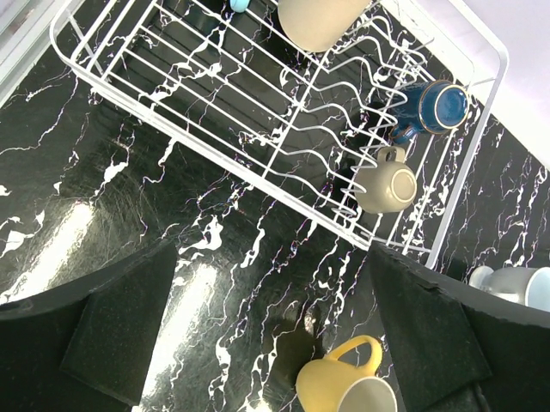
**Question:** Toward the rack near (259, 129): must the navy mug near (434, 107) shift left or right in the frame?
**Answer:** left

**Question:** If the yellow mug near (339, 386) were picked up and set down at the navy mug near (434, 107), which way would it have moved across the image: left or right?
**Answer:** right

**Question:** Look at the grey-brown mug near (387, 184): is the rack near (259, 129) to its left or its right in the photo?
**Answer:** left

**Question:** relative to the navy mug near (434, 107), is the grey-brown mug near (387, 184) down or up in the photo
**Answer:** down

